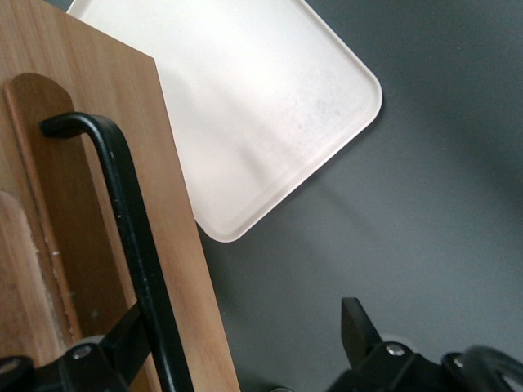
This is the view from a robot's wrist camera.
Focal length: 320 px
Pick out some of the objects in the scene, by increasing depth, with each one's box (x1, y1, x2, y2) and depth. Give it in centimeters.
1. wooden box with handle: [0, 0, 239, 392]; 12.6 cm
2. white plastic tray: [68, 0, 382, 242]; 36.9 cm

